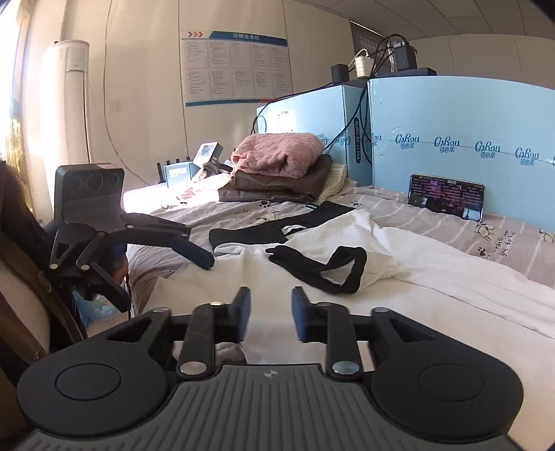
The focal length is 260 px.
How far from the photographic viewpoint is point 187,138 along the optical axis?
208.2 cm

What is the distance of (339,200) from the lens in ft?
1.756

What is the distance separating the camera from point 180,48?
1.793 m

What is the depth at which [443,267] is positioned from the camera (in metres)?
0.213

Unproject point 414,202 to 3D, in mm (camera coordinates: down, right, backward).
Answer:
(-57, 291, -457)

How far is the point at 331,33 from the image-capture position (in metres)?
2.543

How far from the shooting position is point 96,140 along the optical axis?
163.9 cm

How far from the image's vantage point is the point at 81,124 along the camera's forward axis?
4.035 ft

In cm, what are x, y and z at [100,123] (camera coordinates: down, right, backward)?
(-86.3, -134.1, -162.4)

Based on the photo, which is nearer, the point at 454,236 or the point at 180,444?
the point at 180,444

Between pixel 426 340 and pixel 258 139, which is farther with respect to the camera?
pixel 258 139

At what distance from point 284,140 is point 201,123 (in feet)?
5.968

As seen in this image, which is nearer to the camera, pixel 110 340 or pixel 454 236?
pixel 110 340

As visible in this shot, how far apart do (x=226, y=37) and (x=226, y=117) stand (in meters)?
0.853

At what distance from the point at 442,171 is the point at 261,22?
2.693 metres

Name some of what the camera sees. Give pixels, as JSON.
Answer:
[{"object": "bed", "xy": [503, 238]}]

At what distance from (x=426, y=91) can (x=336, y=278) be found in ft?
1.413

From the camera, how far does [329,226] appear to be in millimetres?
344
